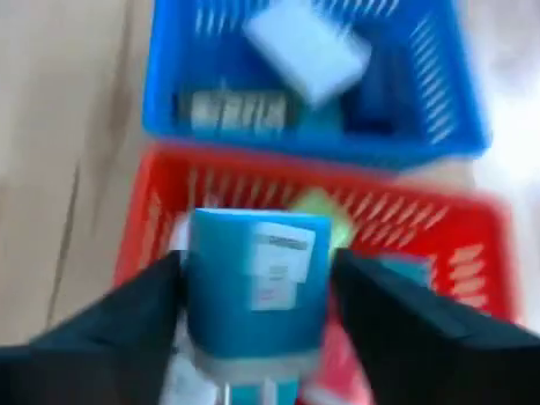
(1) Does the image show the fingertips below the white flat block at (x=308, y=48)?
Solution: yes
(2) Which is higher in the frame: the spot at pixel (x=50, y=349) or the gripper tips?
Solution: the gripper tips
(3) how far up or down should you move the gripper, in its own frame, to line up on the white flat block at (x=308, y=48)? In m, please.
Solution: up 0.063
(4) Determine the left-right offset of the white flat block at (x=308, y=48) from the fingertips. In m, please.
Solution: right 0.028
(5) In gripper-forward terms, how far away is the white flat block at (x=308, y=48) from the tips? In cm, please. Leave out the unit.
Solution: 10.5
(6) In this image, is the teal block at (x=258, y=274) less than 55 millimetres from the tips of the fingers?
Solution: yes
